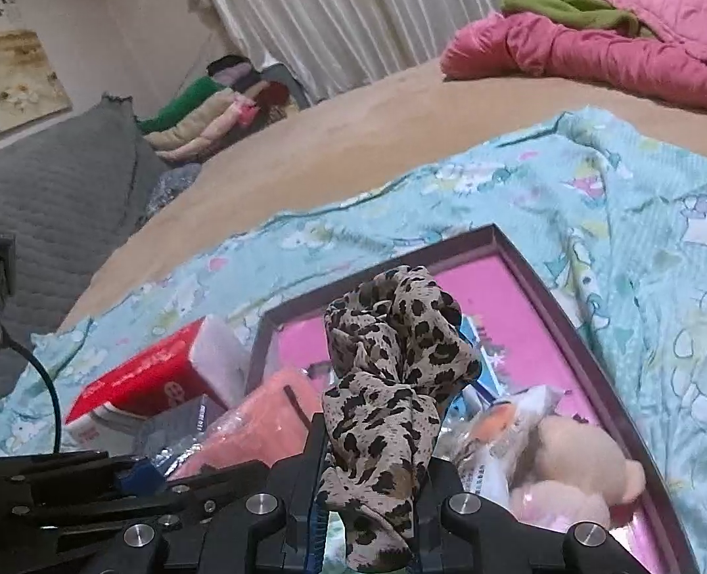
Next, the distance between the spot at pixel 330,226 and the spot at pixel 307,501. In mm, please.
about 474mm
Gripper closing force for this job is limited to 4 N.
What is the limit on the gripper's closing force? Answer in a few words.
4 N
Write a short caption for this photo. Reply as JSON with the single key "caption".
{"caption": "A gripper holds a leopard-print cloth item above a box of assorted things on a bed"}
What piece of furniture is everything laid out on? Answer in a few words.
A bed
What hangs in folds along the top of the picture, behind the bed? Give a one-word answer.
Curtain
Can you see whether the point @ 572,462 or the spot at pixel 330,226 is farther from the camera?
the spot at pixel 330,226
